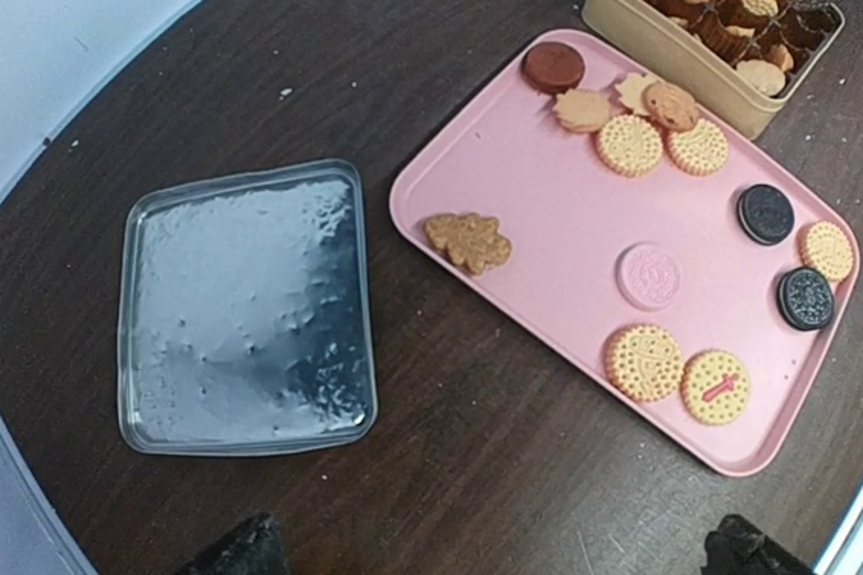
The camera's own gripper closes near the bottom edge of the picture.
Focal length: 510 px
What move in the gripper's own frame would carry the fingertips to the pink tray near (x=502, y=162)? (Unit: centimetres) Round it. Spell it out. Answer: right: zero centimetres, up: two centimetres and forward: twenty-eight centimetres
how much do we shift the wrist sideways to center the fingers on the dark red cookie near (x=554, y=64)
(Unit: centimetres) Round it. Spell it out. Answer: right: four centimetres
how far ahead along the gripper direction is the dark red cookie near (x=554, y=64)
(Unit: centimetres) Round it. Spell it out. Answer: thirty-three centimetres
Which vertical adjustment, up or down in the camera picture, aims the jaws straight at the dark red cookie near (x=554, y=64)? Answer: up
